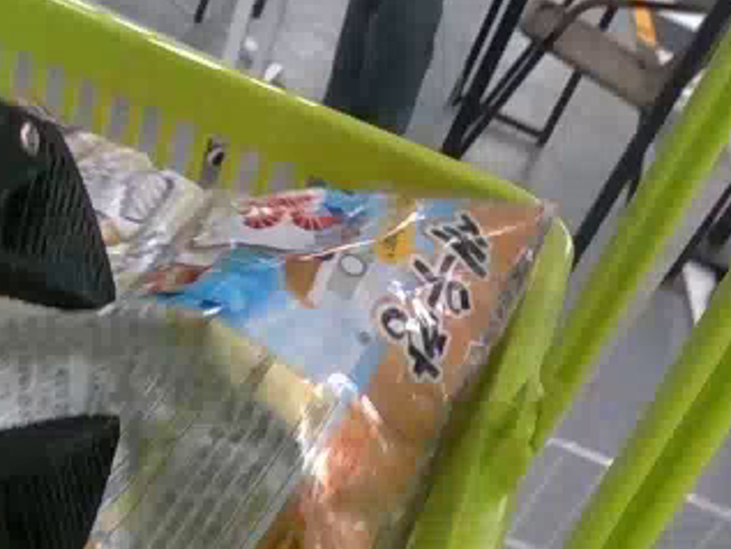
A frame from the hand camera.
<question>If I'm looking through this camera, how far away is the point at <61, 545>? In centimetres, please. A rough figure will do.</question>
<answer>14</answer>
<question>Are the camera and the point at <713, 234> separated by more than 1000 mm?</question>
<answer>Yes.</answer>
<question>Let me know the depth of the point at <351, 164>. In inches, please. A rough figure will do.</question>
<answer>12</answer>
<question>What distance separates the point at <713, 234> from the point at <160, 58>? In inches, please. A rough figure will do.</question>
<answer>105</answer>
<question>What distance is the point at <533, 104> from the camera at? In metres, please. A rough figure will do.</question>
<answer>2.93</answer>
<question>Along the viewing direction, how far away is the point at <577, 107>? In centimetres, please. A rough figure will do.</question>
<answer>305</answer>
